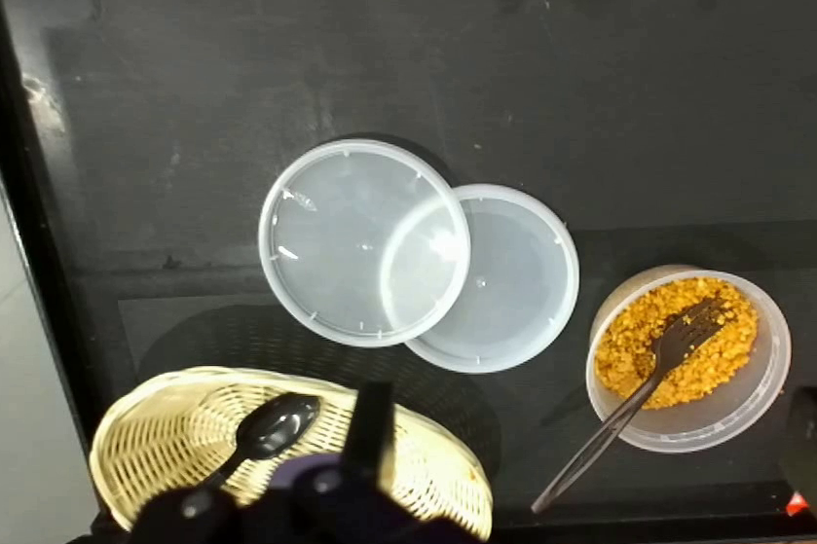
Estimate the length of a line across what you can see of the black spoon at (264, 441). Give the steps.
True size ≈ 3.1 cm
Opposite edges: (247, 416), (274, 456)
Apparent size = √((274 − 247)² + (456 − 416)²) = 48 px
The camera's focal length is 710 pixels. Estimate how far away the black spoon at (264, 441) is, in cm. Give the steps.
Distance from the camera = focal length × true size / apparent size = 710 × 3.1 / 48 = 45.9 cm
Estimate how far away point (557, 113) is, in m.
0.388
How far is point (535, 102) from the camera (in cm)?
38.5
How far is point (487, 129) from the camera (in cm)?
39.1
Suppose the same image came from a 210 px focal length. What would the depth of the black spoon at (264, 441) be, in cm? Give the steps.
Distance from the camera = focal length × true size / apparent size = 210 × 3.1 / 48 = 13.6 cm
